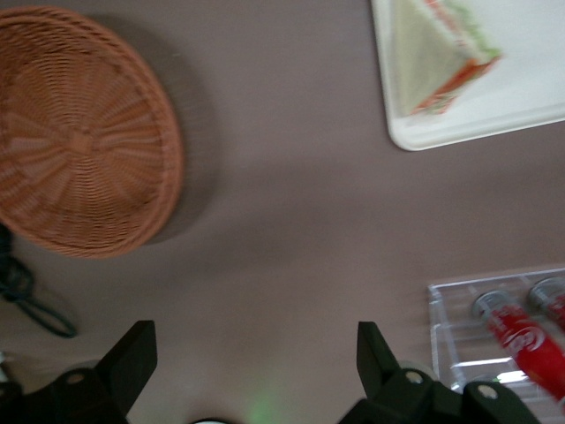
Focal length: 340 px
Question: Along the line the hand is pointing, how far ahead of the fingertips does the reddish-brown wicker basket at 91,143 lie?
Answer: 30.1 cm

Question: Should the TCP slide left or right to align with the reddish-brown wicker basket at 91,143?
Answer: Left

Question: What's the image-vertical offset of the reddish-brown wicker basket at 91,143 from the gripper's line in the wrist camera?
Answer: Up 9.9 cm

